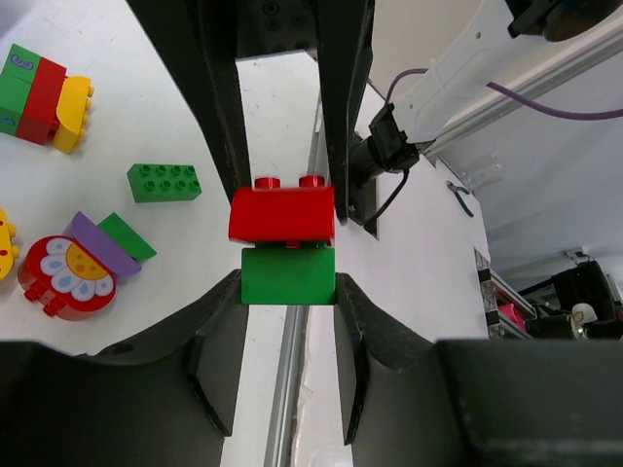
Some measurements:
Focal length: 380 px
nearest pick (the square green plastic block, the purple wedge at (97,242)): square green plastic block
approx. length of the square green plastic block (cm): 3
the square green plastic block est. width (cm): 2
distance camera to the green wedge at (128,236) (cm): 31
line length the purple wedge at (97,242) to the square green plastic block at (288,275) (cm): 22
